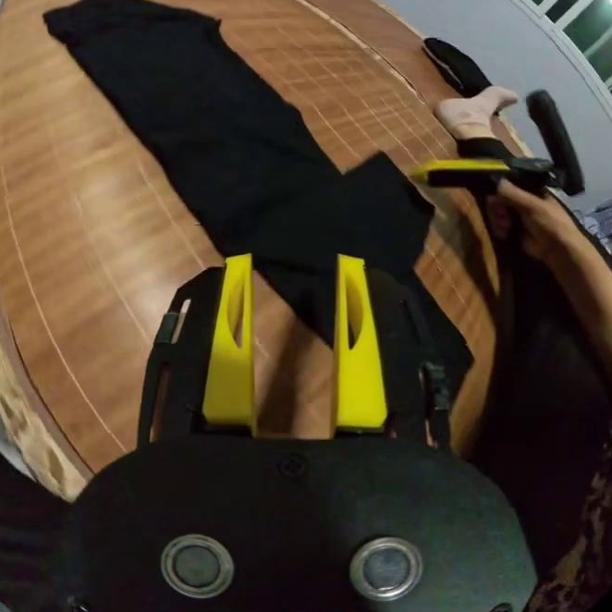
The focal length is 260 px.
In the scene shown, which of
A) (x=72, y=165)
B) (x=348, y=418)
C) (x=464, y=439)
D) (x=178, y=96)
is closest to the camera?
(x=348, y=418)

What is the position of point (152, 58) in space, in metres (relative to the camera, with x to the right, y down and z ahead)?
(-0.196, -0.305, 0.193)

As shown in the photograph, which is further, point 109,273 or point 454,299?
point 454,299

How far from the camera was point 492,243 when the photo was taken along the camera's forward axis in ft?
1.356

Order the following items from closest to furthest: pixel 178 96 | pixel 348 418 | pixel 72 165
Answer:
pixel 348 418 → pixel 72 165 → pixel 178 96

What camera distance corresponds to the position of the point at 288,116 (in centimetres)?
24.3

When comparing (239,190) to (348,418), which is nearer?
(348,418)

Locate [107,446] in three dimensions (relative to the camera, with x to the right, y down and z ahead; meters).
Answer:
(-0.142, 0.111, 0.145)

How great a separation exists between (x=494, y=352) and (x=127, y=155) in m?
0.546

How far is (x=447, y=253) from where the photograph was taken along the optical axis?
0.343 metres

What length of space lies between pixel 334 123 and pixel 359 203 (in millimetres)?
137

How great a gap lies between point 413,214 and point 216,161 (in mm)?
259

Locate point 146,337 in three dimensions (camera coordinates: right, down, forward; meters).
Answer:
(-0.118, 0.027, 0.173)

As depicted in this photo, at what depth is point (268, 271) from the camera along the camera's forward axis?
20.9 cm

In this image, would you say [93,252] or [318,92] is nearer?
[93,252]

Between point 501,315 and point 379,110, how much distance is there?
413 mm

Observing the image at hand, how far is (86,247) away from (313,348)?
21.2 cm

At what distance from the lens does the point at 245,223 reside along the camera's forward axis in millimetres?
208

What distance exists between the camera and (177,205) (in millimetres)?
197

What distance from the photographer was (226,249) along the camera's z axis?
19.8 centimetres

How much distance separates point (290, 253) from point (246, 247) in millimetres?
39

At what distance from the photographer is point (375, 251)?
0.882 feet

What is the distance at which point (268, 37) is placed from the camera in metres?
0.294
